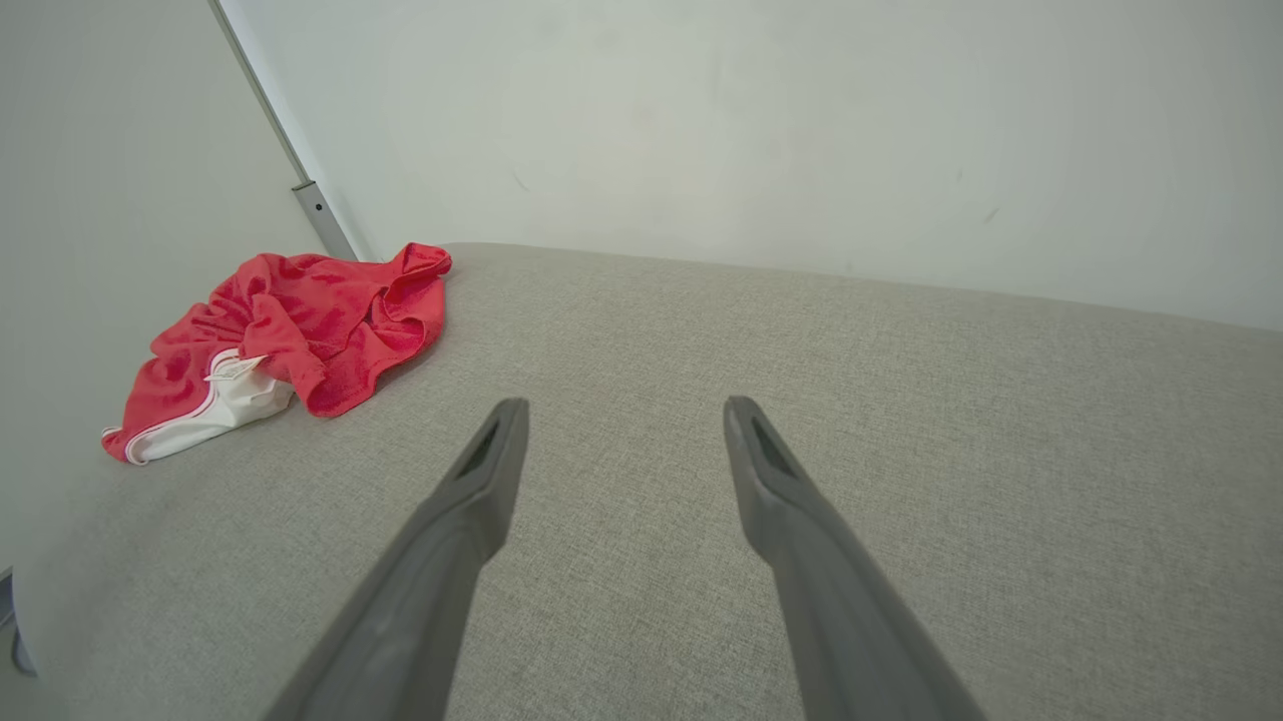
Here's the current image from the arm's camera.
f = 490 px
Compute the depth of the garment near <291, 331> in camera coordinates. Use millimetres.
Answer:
The garment near <291, 331> sits about 342 mm away.
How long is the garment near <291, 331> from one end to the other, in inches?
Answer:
Probably 9.9 in.
